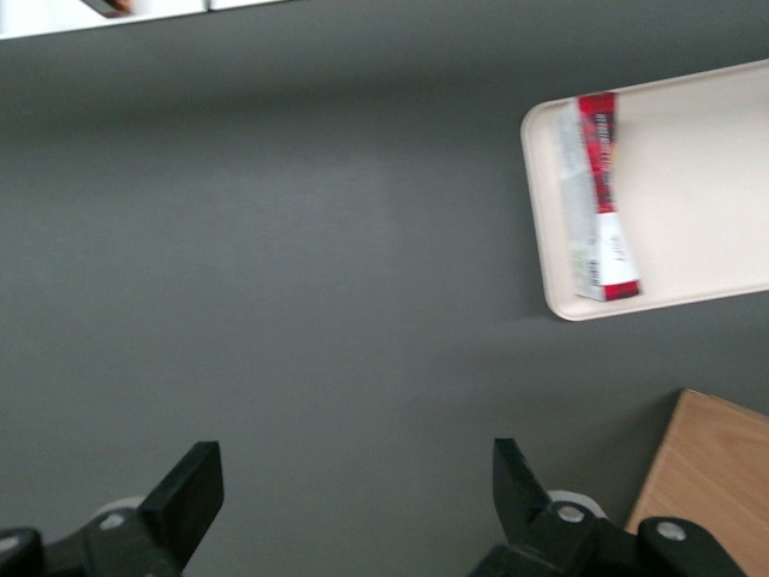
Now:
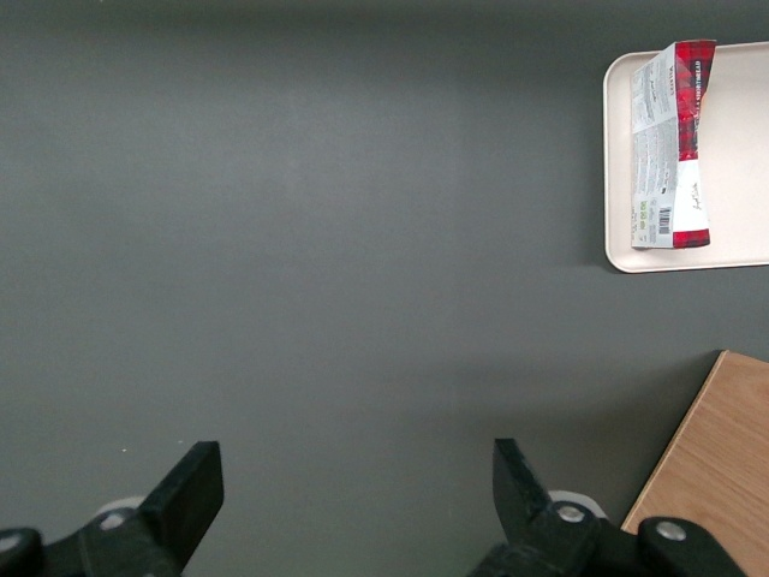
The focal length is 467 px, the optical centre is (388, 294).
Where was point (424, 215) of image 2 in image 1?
[361, 284]
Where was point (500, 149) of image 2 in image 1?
[428, 211]
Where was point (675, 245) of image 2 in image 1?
[607, 298]
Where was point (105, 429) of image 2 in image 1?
[72, 527]
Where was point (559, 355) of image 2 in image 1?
[515, 410]
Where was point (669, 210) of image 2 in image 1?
[596, 263]
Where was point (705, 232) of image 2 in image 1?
[635, 283]
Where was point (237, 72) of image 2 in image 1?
[162, 166]
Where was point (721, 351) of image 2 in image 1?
[683, 390]
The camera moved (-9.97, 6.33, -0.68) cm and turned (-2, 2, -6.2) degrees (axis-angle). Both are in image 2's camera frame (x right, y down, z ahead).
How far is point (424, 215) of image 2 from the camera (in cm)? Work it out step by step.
Same point in image 1: (361, 284)
Lens distortion: small
With the camera's turn undone = (361, 284) rotated by (2, -2, 6.2) degrees = (347, 264)
Parallax in x = 347 - 424 = -77 px
Pixels from centre = 347 - 388 = -41 px
Depth = (focal length * move right - pixels from centre * move ahead) / parallax = (467 * (-9.97) - (-41) * (-0.68)) / (-77) = (-4655.99 - 27.88) / (-77) = -4683.87 / (-77) = 60.8 cm
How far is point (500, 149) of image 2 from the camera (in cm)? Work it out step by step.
Same point in image 1: (428, 211)
Lens distortion: small
With the camera's turn undone = (428, 211) rotated by (2, -2, 6.2) degrees = (422, 198)
Parallax in x = 422 - 500 = -78 px
Pixels from centre = 422 - 388 = 34 px
Depth = (focal length * move right - pixels from centre * move ahead) / parallax = (467 * (-9.97) - 34 * (-0.68)) / (-78) = (-4655.99 - (-23.12)) / (-78) = -4632.87 / (-78) = 59.4 cm
